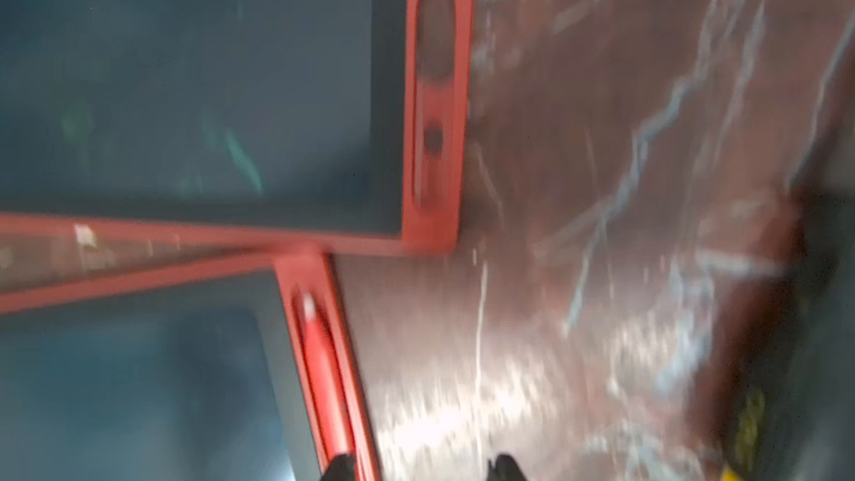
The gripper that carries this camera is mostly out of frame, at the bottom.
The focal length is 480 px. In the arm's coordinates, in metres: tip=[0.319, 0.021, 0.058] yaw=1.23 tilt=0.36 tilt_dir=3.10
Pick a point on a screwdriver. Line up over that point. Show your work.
Screwdriver: at (805, 413)
Spot straight below the gripper: (440, 369)
Offset right in the picture ~ 0.087 m
Offset up in the picture ~ 0.004 m
Picture right, in the arm's axes = (cos(yaw), sin(yaw)) = (cos(1.23), sin(1.23)) = (0.334, 0.942)
Picture up, in the arm's axes = (-sin(yaw), cos(yaw)) = (-0.942, 0.334)
Move = offset right * picture right + offset up * picture up = 0.087 * (0.334, 0.942) + 0.004 * (-0.942, 0.334) = (0.025, 0.083) m
Target = tip + move = (0.319, 0.021) + (0.025, 0.083) = (0.344, 0.104) m
Distance to move = sqrt(0.025**2 + 0.083**2) = 0.087 m
Lined up before the move (within 0.02 m)? 0.087 >= 0.02, so no
